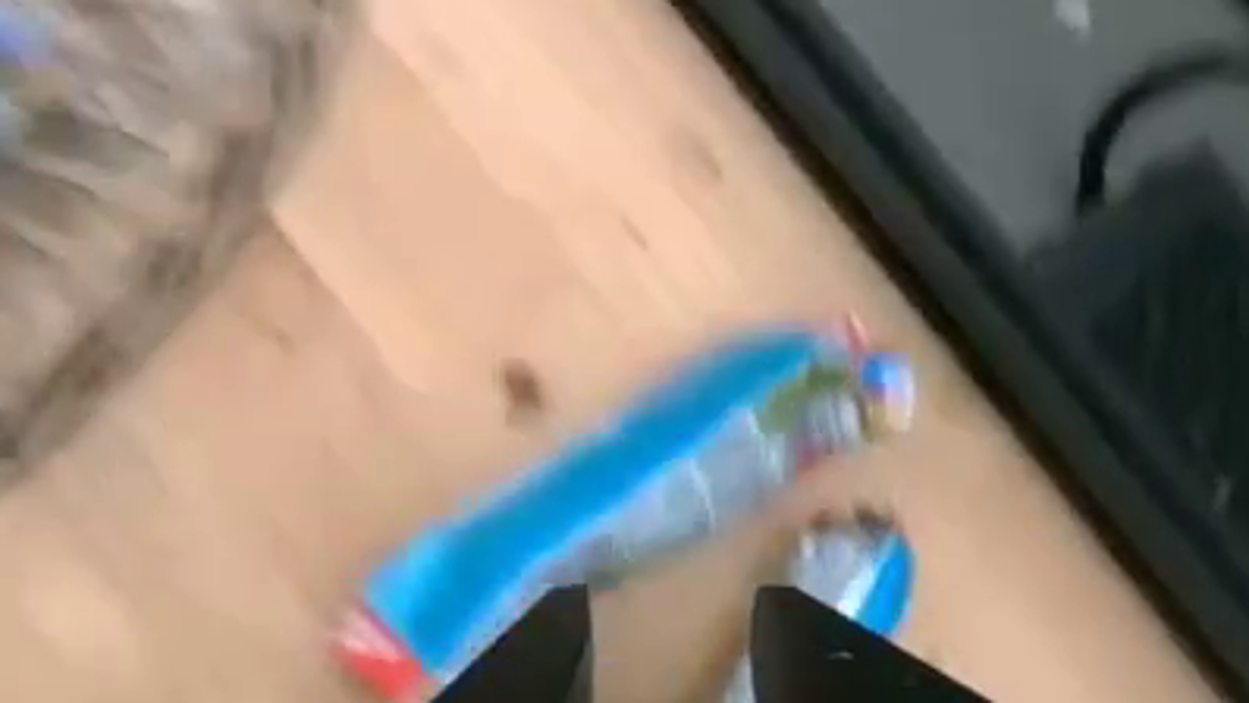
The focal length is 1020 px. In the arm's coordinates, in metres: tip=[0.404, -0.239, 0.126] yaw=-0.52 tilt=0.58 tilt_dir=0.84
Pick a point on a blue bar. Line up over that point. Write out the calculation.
Blue bar: at (619, 522)
Where the gripper would land: (551, 640)
Error right in the image: about 0.012 m
Error up in the image: about 0.024 m
Image right, in the arm's axes = (cos(yaw), sin(yaw)) = (cos(-0.52), sin(-0.52)) = (0.868, -0.497)
Image up, in the arm's axes = (-sin(yaw), cos(yaw)) = (0.497, 0.868)
Move = error right * image right + error up * image up = 0.012 * (0.868, -0.497) + 0.024 * (0.497, 0.868) = (0.022, 0.015) m
Goal = tip + move = (0.404, -0.239) + (0.022, 0.015) = (0.426, -0.224) m
Length of the move = sqrt(0.022^2 + 0.015^2) = 0.027 m
Lined up to begin with (within 0.02 m)? 0.027 >= 0.02, so no
